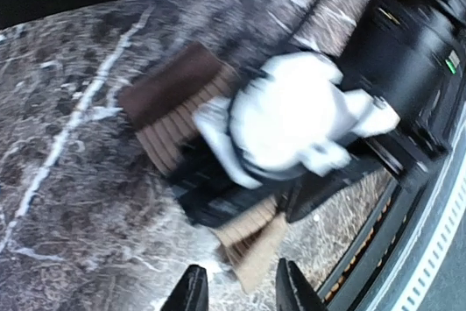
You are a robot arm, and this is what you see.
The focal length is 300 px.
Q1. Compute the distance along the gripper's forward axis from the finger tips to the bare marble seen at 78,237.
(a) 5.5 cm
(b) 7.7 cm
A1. a

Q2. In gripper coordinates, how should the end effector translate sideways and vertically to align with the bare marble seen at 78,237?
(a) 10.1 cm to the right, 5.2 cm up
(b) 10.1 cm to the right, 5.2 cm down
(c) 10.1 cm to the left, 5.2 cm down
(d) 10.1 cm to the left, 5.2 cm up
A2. c

